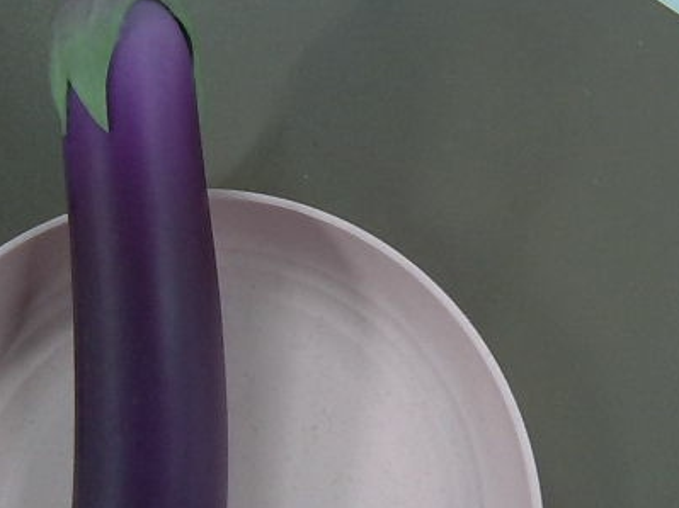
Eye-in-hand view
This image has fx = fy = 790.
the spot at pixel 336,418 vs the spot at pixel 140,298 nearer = The spot at pixel 140,298.
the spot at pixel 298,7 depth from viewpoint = 11.2 in.
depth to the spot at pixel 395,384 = 9.6 in.
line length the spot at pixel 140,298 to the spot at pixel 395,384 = 3.3 in.
